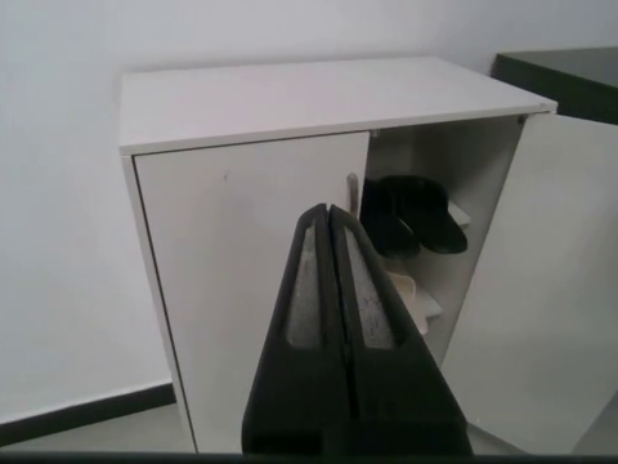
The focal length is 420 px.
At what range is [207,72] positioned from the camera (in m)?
0.488

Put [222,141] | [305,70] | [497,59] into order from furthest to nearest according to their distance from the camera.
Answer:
[497,59], [305,70], [222,141]

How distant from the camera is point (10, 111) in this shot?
46.5 centimetres

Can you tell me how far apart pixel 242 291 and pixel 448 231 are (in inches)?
10.42

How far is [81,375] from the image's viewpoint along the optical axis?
2.301 ft

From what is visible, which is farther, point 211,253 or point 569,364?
point 569,364

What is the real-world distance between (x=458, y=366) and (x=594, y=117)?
0.379 metres

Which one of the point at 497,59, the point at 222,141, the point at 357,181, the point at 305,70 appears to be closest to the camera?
the point at 222,141

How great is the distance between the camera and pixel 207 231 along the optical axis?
14.29 inches

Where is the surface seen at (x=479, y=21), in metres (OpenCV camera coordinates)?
(0.239, -0.295, 0.605)

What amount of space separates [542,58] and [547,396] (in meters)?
0.471

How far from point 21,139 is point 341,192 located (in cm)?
38.3

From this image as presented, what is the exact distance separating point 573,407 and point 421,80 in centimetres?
46.6

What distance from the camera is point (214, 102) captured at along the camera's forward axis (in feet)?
1.278

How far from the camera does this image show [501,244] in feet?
1.690

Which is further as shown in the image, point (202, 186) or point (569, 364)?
point (569, 364)

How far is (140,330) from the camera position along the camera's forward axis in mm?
692

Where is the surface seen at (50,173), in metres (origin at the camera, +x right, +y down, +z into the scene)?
(-0.319, -0.072, 0.512)

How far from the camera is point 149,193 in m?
0.326

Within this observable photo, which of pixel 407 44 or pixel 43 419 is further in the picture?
pixel 43 419

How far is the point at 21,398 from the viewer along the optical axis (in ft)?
2.242

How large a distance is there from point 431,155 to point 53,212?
52.7 cm

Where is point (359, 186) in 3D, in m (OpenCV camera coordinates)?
(0.047, -0.042, 0.395)
